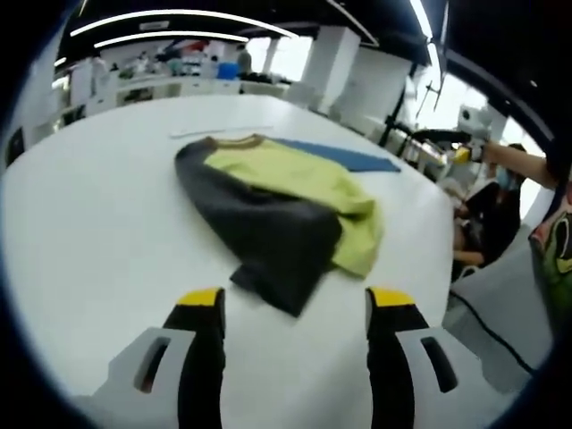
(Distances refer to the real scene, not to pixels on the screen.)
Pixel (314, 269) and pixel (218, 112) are 61 cm apart.
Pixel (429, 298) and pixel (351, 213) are 16 cm apart.
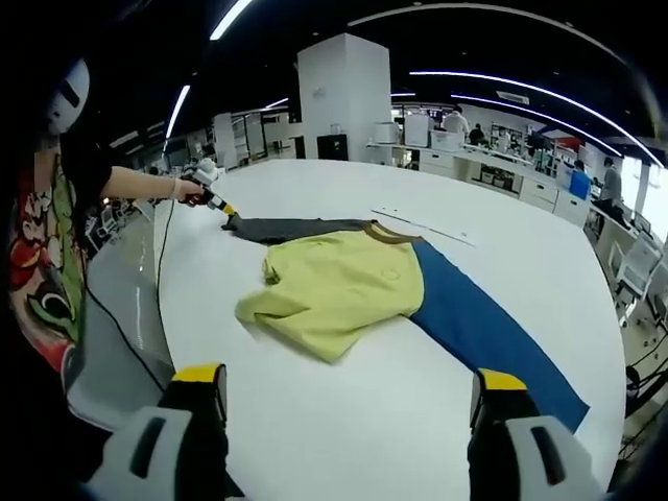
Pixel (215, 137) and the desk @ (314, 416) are 644 cm apart.
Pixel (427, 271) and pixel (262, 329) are 28 cm apart.
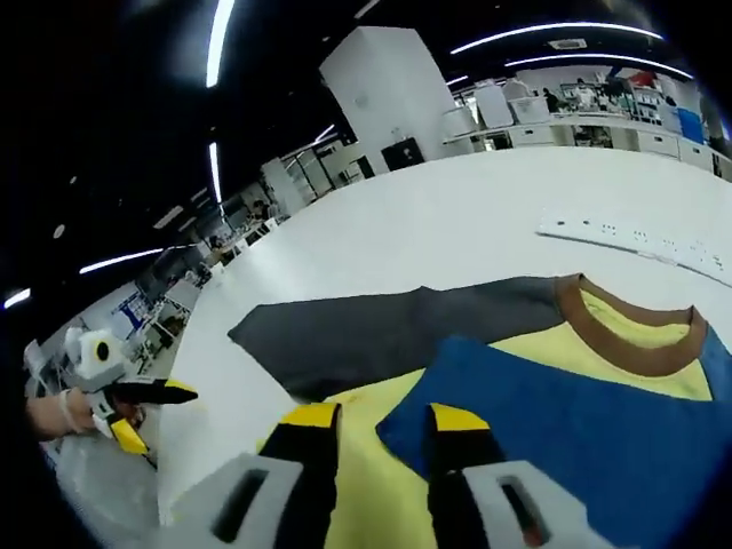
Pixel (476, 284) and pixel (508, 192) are 25 cm apart.
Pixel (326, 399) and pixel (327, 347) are 6 cm apart.
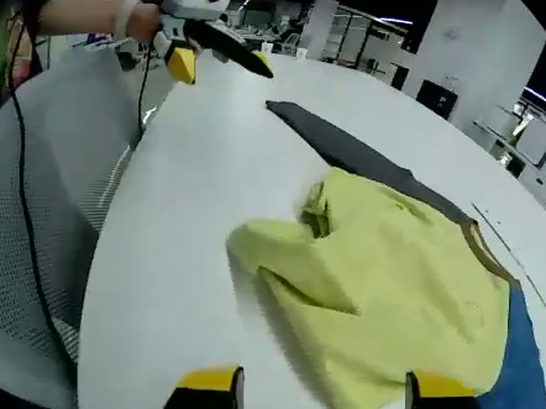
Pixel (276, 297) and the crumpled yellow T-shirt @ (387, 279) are 10 cm apart.
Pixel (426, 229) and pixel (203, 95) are 53 cm apart.
